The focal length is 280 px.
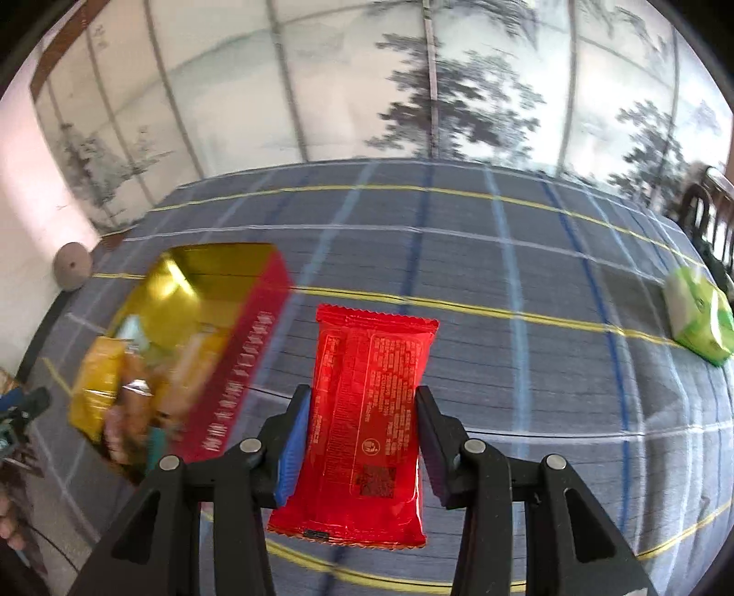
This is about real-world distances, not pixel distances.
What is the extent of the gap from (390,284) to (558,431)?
194mm

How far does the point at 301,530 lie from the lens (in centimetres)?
8.1

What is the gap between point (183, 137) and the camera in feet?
2.760

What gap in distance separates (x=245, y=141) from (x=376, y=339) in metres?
1.140

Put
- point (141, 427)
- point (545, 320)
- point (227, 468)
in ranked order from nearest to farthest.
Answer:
point (227, 468)
point (141, 427)
point (545, 320)

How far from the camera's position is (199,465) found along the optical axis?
6.7 centimetres

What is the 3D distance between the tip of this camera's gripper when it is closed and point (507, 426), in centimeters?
11.4

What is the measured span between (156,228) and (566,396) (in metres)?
0.689

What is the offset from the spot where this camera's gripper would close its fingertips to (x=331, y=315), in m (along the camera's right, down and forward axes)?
(-0.015, -0.037, 0.003)

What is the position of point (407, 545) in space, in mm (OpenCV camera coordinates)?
(17, 84, 78)

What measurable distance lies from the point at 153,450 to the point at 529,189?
566 millimetres

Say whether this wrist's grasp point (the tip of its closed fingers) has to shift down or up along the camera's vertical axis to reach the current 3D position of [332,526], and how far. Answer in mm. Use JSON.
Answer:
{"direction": "down", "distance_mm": 41}

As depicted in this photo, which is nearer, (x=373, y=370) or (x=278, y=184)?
(x=373, y=370)

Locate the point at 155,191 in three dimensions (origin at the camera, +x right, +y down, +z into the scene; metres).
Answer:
(-1.101, -0.670, 1.096)

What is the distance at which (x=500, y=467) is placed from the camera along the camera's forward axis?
0.063m

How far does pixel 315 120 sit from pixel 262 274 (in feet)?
2.947

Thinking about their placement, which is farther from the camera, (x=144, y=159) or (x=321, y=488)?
(x=144, y=159)

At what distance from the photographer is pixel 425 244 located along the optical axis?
0.961 ft

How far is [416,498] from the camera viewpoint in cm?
9.0

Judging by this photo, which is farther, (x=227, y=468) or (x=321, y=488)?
(x=321, y=488)

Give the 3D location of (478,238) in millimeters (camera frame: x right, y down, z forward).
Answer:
(132, -89, 291)

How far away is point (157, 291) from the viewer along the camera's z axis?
27.3 cm

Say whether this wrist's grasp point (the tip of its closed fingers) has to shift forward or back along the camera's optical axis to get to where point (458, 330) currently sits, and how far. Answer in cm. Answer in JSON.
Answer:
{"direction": "forward", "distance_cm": 9.2}

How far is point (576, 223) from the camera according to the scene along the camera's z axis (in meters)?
0.299

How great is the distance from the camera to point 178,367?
0.633 ft

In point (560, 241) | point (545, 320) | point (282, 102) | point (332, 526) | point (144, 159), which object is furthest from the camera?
point (144, 159)

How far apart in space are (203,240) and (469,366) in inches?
15.48
